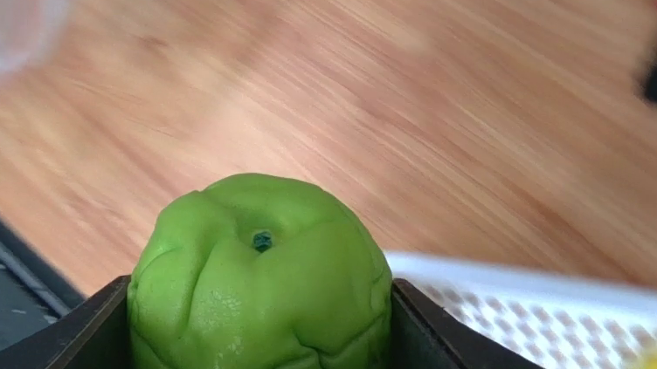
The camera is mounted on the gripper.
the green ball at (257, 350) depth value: 4.2 in
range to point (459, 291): 13.4 in
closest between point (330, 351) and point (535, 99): point (330, 351)
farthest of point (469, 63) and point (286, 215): point (469, 63)
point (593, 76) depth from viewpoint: 12.4 in
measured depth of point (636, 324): 12.4 in
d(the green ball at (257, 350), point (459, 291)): 9.9 in
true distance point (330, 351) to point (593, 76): 10.2 in
